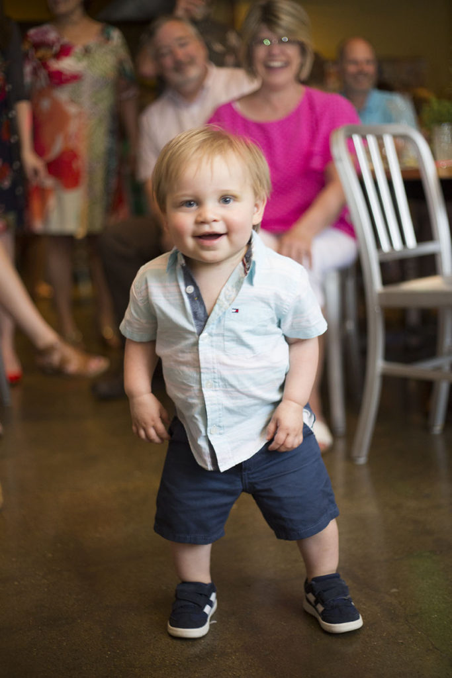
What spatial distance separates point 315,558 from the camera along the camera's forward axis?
3.60 feet

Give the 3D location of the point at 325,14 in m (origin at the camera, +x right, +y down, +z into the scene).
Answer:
(0.95, -3.11, 7.07)

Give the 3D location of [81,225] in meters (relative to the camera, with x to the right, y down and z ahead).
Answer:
(-0.58, -0.46, 2.97)

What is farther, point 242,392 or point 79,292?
point 79,292

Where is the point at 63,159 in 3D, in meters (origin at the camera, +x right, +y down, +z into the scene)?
(-0.64, -0.70, 2.88)

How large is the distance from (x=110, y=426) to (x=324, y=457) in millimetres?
688

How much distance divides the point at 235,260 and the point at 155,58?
154 cm

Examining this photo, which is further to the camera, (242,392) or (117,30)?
(117,30)

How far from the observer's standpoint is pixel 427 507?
1.45 m

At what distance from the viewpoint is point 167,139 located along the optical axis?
2338mm

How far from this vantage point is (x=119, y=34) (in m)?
2.82

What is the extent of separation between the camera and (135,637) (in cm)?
108

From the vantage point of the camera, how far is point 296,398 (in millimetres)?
1025

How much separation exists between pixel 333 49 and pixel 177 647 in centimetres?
700

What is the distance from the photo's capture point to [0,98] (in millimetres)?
2189

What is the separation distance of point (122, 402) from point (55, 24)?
1445 mm

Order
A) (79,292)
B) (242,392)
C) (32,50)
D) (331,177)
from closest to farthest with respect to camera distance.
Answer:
(242,392), (331,177), (32,50), (79,292)

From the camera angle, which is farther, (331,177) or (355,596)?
(331,177)

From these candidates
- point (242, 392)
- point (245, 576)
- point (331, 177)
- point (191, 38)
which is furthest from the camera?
point (191, 38)

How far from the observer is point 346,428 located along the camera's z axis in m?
1.99

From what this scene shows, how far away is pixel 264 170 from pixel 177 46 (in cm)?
145

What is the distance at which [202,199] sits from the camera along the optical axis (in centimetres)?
95

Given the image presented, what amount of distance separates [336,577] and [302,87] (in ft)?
4.10
